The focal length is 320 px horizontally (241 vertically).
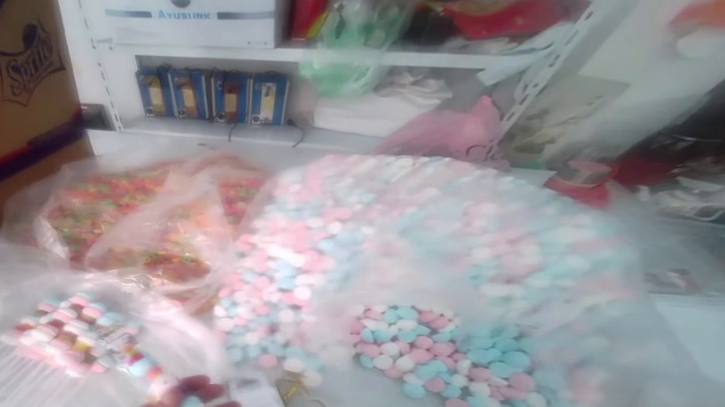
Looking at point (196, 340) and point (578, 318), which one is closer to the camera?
point (196, 340)

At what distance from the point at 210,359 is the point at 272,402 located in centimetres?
10.9

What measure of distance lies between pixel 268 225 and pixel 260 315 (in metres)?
0.200

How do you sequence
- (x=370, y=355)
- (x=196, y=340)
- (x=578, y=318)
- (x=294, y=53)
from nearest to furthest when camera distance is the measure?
(x=196, y=340) → (x=370, y=355) → (x=578, y=318) → (x=294, y=53)

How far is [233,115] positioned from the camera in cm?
122.5

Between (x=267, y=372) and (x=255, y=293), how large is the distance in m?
0.149

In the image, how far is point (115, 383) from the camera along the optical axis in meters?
0.283

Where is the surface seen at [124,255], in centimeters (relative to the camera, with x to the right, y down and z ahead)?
(-42.6, 10.9, 48.6)

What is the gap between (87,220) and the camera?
18.76 inches

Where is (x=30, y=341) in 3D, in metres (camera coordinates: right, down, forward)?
(-0.400, 0.216, 0.250)

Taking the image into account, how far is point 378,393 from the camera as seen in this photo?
39.5 centimetres

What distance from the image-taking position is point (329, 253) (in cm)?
46.9

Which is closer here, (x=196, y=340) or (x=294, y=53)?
(x=196, y=340)

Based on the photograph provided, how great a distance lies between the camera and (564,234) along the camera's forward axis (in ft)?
1.900

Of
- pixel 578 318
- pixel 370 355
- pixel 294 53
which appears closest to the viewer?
pixel 370 355

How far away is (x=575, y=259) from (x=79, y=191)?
821 millimetres

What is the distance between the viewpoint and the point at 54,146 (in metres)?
0.566

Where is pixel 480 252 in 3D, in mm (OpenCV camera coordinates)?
(157, 96, 534)

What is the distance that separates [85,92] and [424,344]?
172.8 centimetres

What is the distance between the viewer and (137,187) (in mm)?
550

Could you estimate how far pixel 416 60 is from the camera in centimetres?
102.8

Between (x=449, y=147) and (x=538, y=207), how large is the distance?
1.317 feet

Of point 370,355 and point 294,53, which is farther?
point 294,53
